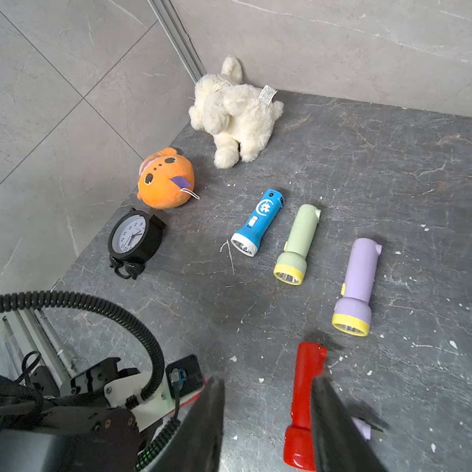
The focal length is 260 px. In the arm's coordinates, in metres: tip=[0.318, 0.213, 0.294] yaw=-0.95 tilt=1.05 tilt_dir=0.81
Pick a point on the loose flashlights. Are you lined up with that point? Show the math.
Loose flashlights: at (293, 244)
Spot straight below the gripper: (342, 405)
Offset right in the image ~ -0.044 m
Offset up in the image ~ 0.196 m
Image right, in the arm's axes = (cos(yaw), sin(yaw)) = (cos(-0.95), sin(-0.95)) = (0.582, -0.813)
Image up, in the arm's axes = (-sin(yaw), cos(yaw)) = (0.813, 0.582)
Move = offset right * image right + offset up * image up = -0.044 * (0.582, -0.813) + 0.196 * (0.813, 0.582) = (0.134, 0.150) m
New position = tip + move = (0.318, 0.213) + (0.134, 0.150) = (0.452, 0.363) m
Distance to move = sqrt(0.134**2 + 0.150**2) = 0.201 m
Lined up (within 0.02 m)? 0.201 >= 0.02, so no
